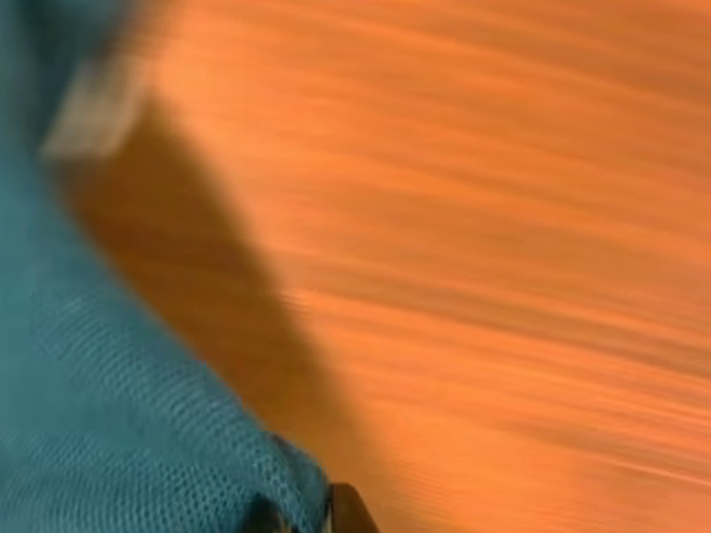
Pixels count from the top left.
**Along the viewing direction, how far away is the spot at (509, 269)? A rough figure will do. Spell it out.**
thirty-three centimetres

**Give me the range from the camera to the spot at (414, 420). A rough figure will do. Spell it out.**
thirty-one centimetres

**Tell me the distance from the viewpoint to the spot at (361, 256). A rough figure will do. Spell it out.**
thirty-two centimetres

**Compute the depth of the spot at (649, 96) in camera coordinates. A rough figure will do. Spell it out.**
thirty-six centimetres

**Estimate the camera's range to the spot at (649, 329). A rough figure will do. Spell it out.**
thirty-three centimetres

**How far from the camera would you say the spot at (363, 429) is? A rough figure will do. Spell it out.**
thirty centimetres

